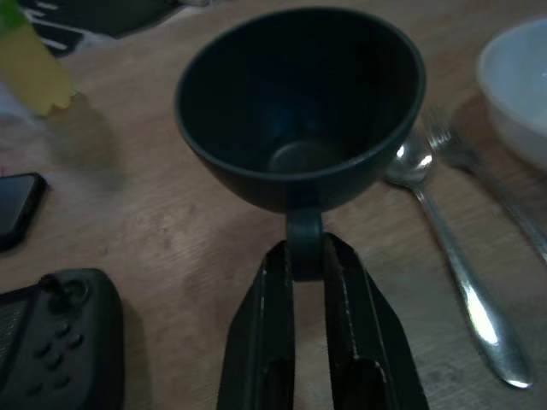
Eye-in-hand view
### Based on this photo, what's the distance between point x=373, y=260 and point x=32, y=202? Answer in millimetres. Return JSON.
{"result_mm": 279}

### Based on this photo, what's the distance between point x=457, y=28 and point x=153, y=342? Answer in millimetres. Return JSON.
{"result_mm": 388}

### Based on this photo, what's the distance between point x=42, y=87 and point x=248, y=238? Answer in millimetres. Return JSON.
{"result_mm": 292}

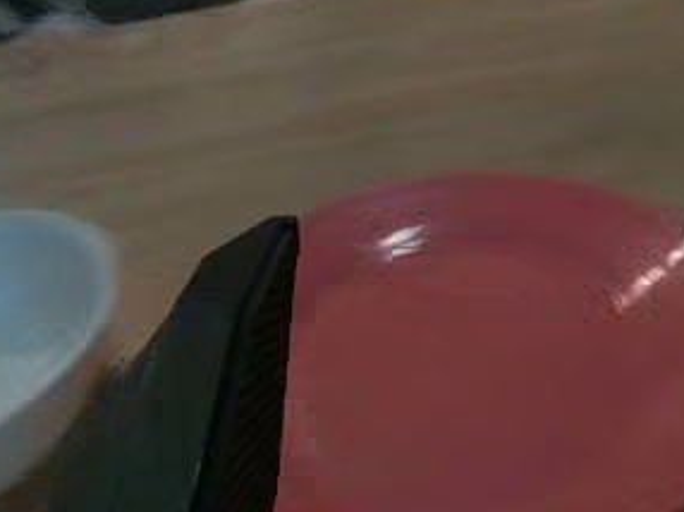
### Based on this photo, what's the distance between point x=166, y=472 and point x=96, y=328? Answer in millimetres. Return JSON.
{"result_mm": 255}

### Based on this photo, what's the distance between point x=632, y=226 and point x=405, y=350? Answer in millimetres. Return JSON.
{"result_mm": 101}

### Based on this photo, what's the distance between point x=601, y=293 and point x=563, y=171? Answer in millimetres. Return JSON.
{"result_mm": 93}

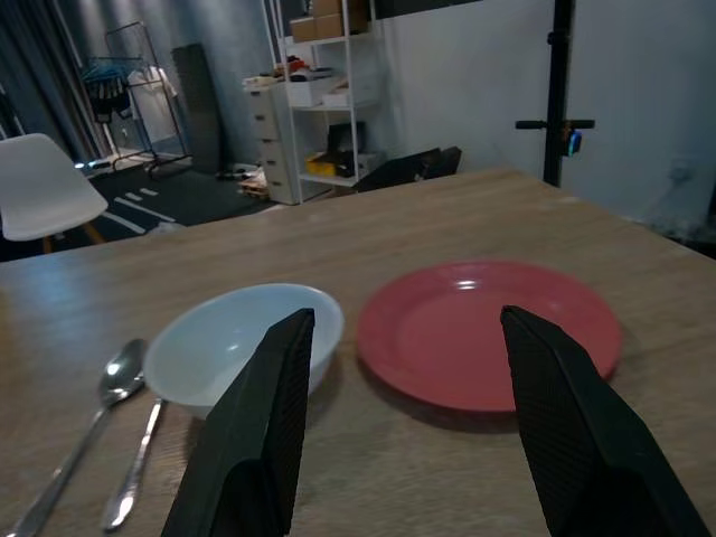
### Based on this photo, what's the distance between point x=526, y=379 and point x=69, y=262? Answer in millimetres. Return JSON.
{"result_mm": 721}

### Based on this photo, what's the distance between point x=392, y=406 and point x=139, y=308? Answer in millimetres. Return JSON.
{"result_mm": 328}

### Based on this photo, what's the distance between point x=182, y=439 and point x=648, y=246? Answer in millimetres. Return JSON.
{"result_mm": 469}

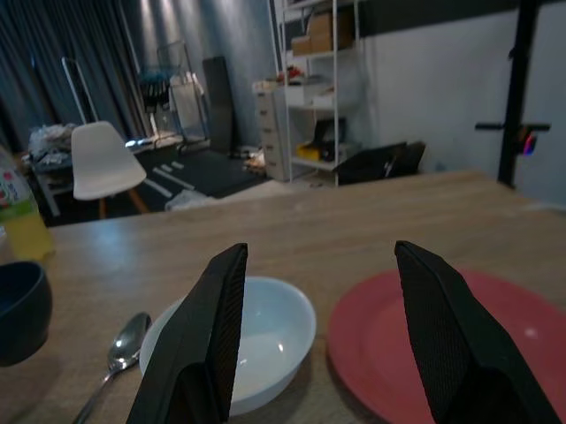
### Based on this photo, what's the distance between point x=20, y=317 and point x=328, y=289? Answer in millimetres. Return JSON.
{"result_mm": 287}

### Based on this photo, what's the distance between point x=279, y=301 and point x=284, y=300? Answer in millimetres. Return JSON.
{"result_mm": 6}

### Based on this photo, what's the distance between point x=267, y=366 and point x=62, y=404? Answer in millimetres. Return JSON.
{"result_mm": 187}

